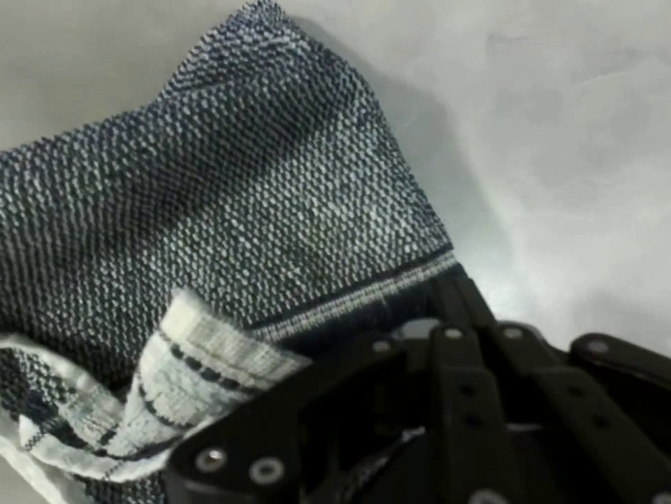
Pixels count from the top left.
From the lens, pixel [132, 29] is about 23.2 centimetres away.
Of the pair pixel [295, 150] and pixel [285, 439], the one farther out is pixel [295, 150].
Looking through the camera, pixel [572, 390] is about 9.5 centimetres away.
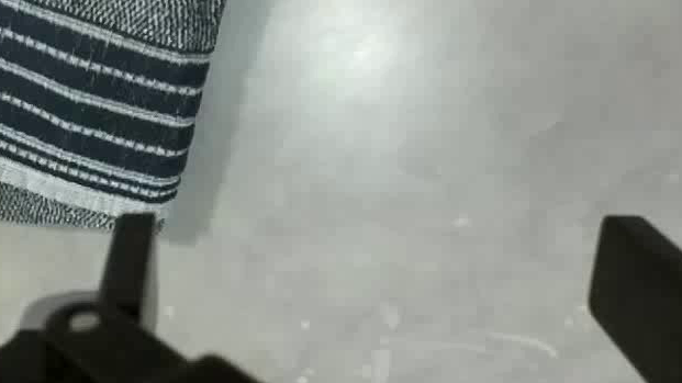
From the lens, pixel [404, 262] is about 54.5 centimetres away.
Of the pair pixel [149, 369] and pixel [138, 14], the one farther out is pixel [138, 14].
Looking through the camera, pixel [249, 48] is about 45.5 centimetres away.
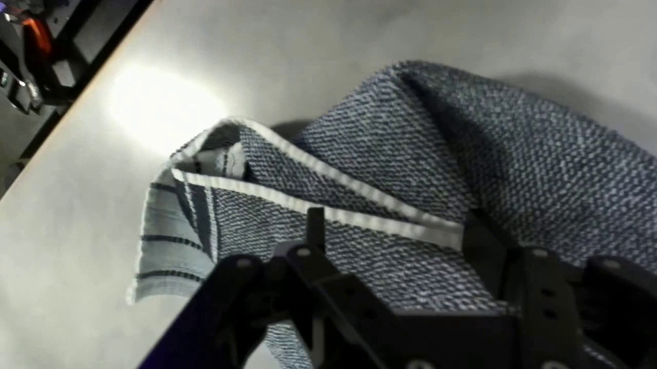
From the lens, pixel [72, 335] is about 43.3 centimetres away.
Of the pair pixel [93, 142] and pixel [237, 242], the one farther out is pixel [93, 142].
Looking through the camera, pixel [635, 36] is about 19.0 centimetres away.
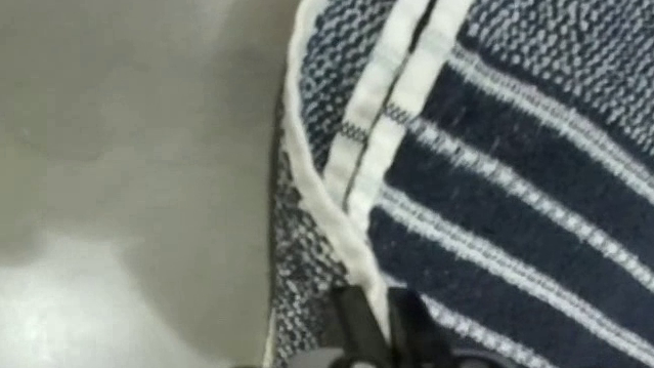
From the lens, pixel [325, 25] is about 17.7 centimetres away.
Looking through the camera, pixel [234, 214] is about 19.8 centimetres away.
